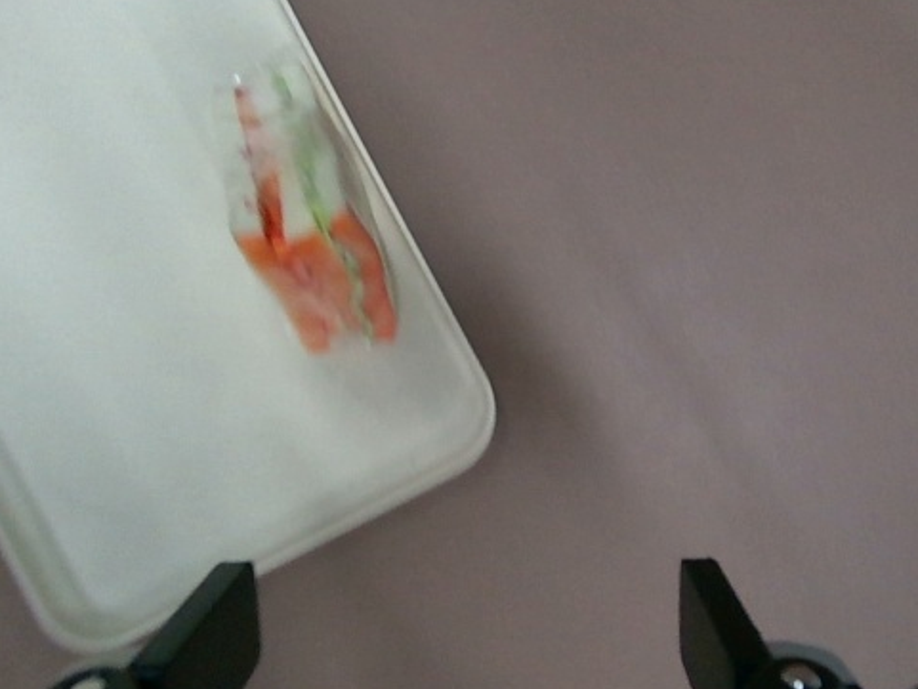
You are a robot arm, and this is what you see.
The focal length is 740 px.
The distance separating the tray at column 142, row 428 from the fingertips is 0.299 metres.
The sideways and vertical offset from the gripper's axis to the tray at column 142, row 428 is 0.191 metres to the left and 0.035 metres down.
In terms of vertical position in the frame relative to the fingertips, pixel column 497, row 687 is further down.
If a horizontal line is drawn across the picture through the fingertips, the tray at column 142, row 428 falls above it.
